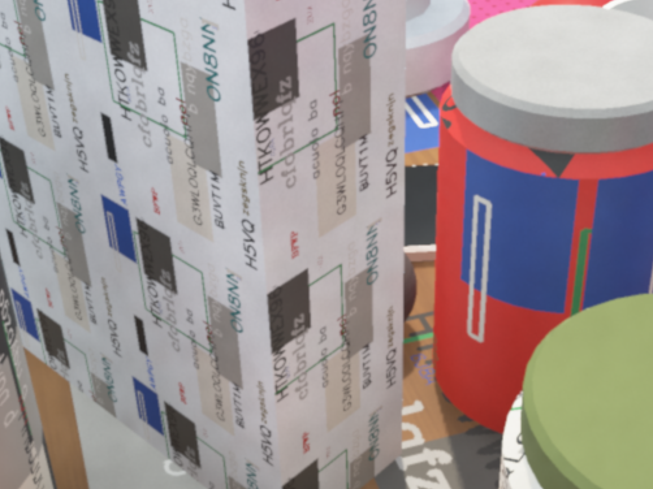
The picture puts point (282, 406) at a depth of 13.0 inches.
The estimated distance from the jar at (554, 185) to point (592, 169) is 0.5 inches.
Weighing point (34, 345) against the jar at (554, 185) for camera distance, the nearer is the jar at (554, 185).
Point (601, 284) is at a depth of 13.9 inches.
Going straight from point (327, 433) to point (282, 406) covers 1.2 inches.
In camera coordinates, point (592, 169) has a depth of 13.0 inches.
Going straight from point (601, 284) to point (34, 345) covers 8.6 inches.
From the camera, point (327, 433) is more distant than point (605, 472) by 4.3 inches.
